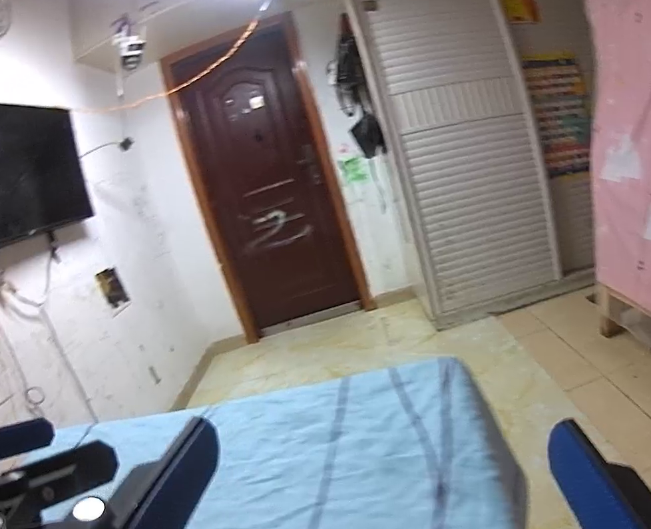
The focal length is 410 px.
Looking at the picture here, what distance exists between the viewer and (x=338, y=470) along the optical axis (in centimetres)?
26.8

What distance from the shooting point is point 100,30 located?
165.9cm

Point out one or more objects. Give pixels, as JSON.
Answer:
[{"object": "wall TV", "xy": [0, 181]}]

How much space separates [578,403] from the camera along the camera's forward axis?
45.52 inches

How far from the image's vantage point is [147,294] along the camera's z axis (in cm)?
213.0

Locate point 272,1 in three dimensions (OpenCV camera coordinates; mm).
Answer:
(-364, -1564, 2063)

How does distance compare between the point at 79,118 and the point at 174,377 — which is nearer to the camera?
the point at 79,118

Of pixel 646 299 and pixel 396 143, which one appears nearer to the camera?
pixel 646 299

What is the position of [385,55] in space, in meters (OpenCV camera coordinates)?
(0.251, -0.998, 1.754)

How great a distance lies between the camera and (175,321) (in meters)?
2.364

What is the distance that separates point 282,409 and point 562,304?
1940mm

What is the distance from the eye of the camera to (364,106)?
1.923 m

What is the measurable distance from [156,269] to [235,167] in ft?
2.635

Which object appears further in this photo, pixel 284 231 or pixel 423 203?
pixel 284 231

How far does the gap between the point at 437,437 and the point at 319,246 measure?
2381mm

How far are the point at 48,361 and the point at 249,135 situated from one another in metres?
1.793

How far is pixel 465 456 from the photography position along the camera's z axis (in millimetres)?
237

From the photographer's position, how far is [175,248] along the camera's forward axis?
2.585 meters
